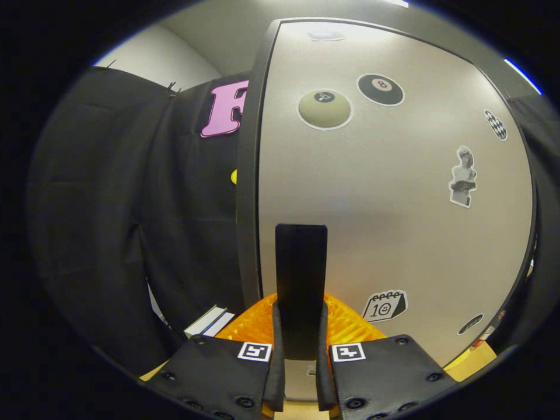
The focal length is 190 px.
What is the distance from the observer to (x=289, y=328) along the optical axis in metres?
0.10

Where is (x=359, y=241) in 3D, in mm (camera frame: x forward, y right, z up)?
(126, 56, -26)

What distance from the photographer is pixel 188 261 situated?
0.66 m

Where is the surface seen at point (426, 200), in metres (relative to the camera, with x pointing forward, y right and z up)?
(0.116, 0.112, 0.010)

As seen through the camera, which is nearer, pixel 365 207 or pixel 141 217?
pixel 365 207

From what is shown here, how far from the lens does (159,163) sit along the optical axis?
71.8 cm

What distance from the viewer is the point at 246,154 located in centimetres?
14.3

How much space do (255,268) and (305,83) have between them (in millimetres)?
183

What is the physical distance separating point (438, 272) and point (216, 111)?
34.75 inches

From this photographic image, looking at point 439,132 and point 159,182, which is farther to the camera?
point 159,182

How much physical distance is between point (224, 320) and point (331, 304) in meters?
0.43

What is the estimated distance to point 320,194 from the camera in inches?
5.21

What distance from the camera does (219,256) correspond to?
634 millimetres

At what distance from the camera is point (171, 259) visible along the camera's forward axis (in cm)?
67.7

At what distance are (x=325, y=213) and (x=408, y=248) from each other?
0.07 meters

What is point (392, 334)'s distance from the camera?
122 millimetres

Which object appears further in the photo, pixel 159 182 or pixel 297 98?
pixel 159 182

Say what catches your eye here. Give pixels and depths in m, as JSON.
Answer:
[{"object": "shoe cabinet", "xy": [247, 193], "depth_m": 0.143}, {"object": "pale grey cabinet door", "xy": [371, 221], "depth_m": 0.125}, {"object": "black vertical handle", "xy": [301, 273], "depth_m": 0.100}, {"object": "beige ball", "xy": [325, 109], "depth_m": 0.128}, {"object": "black eight-ball", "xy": [381, 90], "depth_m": 0.117}, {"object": "small calendar", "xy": [385, 306], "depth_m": 0.122}]
